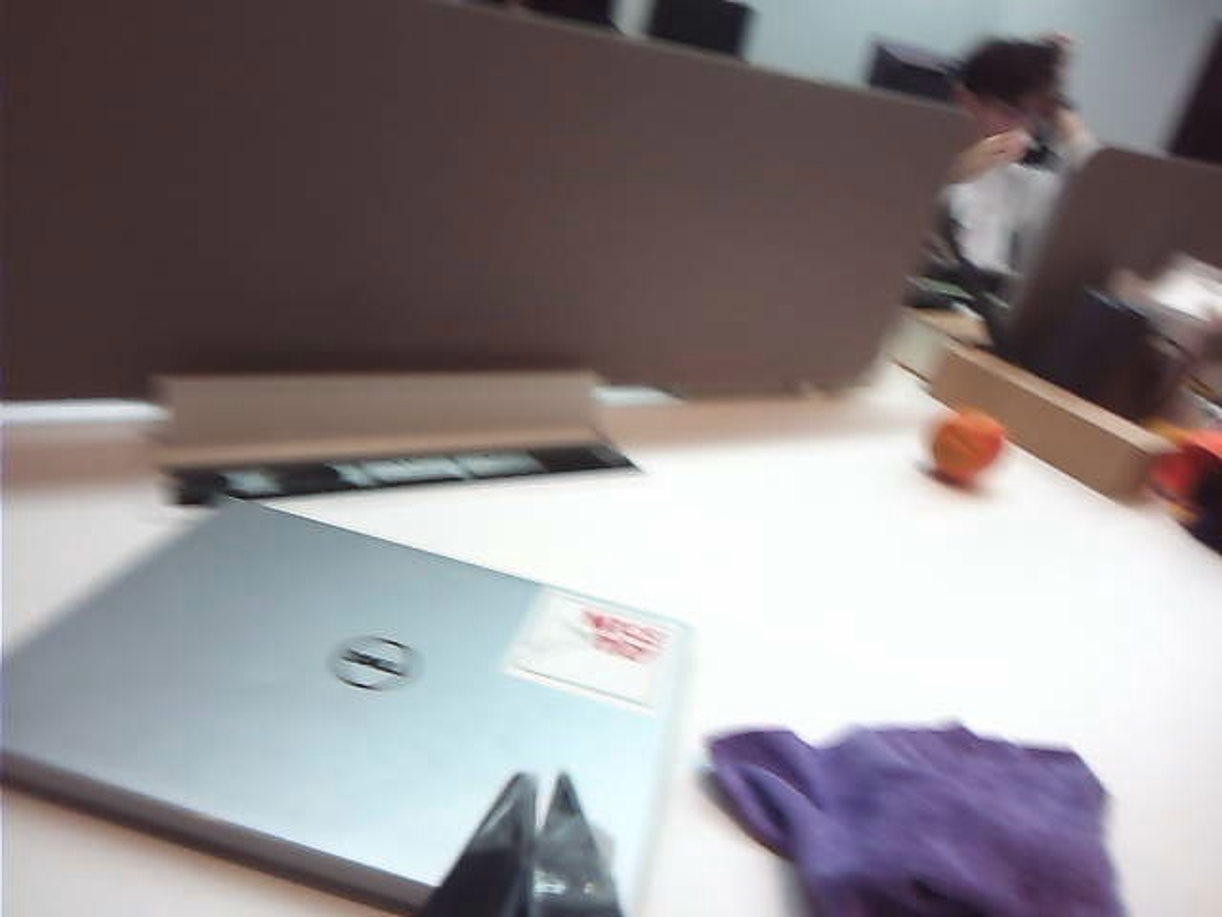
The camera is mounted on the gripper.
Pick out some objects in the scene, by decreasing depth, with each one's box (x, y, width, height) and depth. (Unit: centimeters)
- cardboard box: [932, 344, 240, 153]; 95.4 cm
- orange fruit: [932, 409, 74, 74]; 87.1 cm
- cardboard box: [155, 371, 446, 97]; 68.5 cm
- silver laptop: [2, 502, 687, 404]; 43.3 cm
- purple cloth: [710, 728, 413, 189]; 40.1 cm

